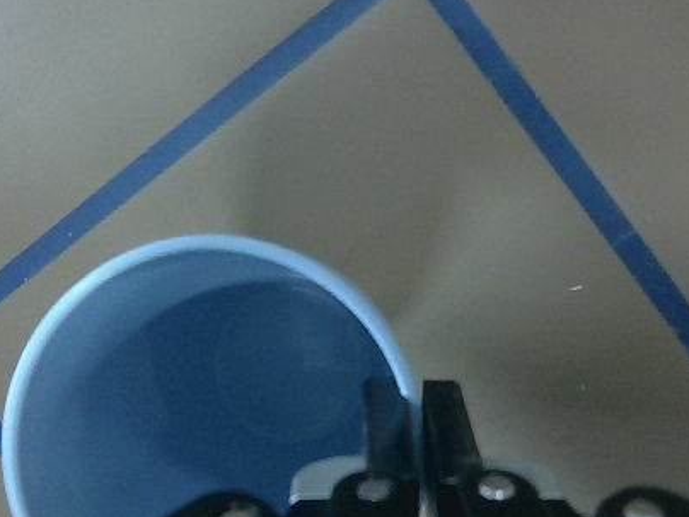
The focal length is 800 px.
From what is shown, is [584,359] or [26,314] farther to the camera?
[26,314]

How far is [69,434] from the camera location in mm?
195

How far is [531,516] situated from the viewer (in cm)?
10.6

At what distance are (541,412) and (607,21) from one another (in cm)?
13.4

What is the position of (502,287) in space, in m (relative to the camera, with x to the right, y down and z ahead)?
(0.054, 0.010, 0.275)

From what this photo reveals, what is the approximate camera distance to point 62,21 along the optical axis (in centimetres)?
28.0

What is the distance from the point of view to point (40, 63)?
28.5cm

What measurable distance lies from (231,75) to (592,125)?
0.123 metres

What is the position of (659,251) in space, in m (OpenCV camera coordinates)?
(0.105, -0.002, 0.264)

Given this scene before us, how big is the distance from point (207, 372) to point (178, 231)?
0.189 feet

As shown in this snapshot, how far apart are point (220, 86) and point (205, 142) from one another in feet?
0.067

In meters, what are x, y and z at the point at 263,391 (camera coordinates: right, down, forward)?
(-0.027, 0.044, 0.266)

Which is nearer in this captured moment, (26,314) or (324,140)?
(324,140)

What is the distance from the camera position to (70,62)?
0.929 ft

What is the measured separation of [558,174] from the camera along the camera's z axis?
10.40 inches

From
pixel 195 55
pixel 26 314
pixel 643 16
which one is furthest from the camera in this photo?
pixel 26 314

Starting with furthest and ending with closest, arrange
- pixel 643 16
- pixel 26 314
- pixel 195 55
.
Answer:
pixel 26 314 → pixel 195 55 → pixel 643 16

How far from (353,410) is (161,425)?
0.064 meters

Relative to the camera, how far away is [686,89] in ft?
0.825

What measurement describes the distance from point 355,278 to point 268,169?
0.049 m

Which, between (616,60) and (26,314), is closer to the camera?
(616,60)

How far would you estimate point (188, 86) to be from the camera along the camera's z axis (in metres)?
0.278

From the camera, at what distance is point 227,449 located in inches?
9.73
